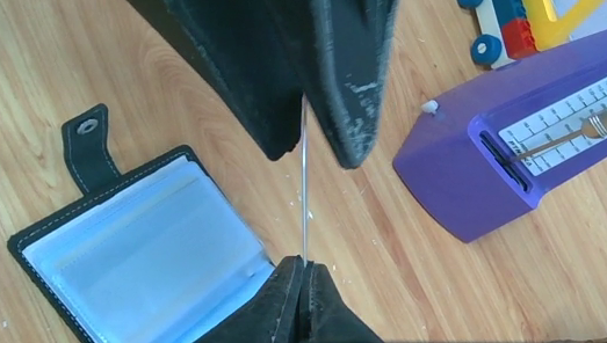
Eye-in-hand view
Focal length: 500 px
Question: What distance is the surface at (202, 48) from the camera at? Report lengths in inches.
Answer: Roughly 4.5 in

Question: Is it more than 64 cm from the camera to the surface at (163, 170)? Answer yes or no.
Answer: No

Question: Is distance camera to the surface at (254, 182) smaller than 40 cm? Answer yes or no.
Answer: Yes

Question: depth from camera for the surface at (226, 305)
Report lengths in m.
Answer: Roughly 0.257 m

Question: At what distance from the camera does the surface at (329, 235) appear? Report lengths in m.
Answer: Roughly 0.318 m

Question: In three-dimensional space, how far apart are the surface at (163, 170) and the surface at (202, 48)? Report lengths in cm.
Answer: Roughly 16.5 cm

